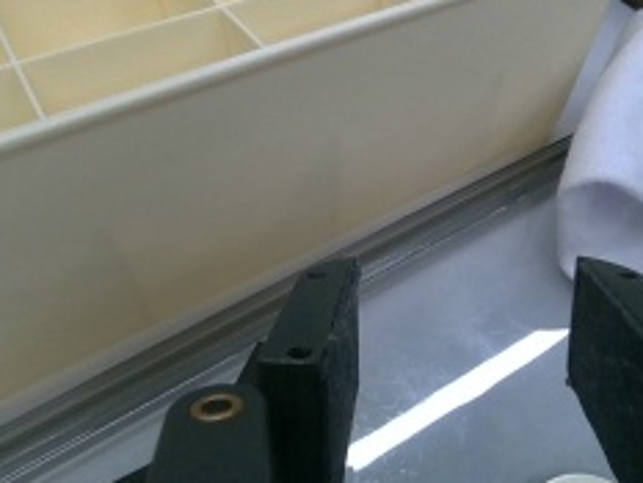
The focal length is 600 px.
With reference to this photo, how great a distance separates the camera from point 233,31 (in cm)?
18.4

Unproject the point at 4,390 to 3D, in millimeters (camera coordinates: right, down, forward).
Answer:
(-75, 36, 153)

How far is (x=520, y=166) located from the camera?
0.207 metres

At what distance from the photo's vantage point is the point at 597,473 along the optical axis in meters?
0.141

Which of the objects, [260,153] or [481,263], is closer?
[260,153]

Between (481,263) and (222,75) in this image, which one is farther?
(481,263)

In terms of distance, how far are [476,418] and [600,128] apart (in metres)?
0.088

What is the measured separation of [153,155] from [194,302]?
0.177 ft

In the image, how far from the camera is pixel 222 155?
13.6cm

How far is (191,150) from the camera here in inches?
5.14

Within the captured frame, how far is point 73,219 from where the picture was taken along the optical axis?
0.127m

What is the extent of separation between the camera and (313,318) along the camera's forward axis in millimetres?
81

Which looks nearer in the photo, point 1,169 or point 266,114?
point 1,169

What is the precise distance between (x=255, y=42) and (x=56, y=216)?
0.078 metres

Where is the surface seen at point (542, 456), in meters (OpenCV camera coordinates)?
(0.056, 0.055, 0.144)

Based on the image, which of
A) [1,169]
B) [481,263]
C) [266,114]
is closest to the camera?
[1,169]

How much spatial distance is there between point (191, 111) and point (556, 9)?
106 millimetres

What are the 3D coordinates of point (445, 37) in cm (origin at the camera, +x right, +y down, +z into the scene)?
(3.1, -5.0, 14.7)

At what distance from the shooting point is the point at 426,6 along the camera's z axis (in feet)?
0.446

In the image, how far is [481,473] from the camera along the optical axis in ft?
0.469

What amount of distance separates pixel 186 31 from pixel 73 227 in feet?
0.266

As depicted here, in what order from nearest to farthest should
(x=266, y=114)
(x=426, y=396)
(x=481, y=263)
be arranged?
1. (x=266, y=114)
2. (x=426, y=396)
3. (x=481, y=263)

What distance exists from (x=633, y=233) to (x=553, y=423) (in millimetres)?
62
